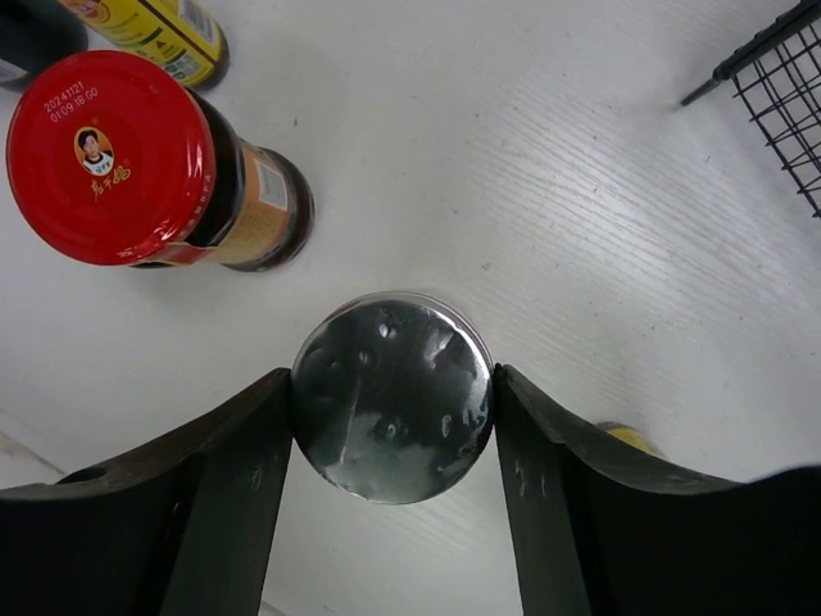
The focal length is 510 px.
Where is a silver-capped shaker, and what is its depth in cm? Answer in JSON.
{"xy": [391, 411], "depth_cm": 13.1}
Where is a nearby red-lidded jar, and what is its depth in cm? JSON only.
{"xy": [122, 161], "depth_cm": 15.1}
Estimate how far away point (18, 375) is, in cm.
30.2
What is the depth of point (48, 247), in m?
0.295
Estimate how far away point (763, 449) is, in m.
0.275
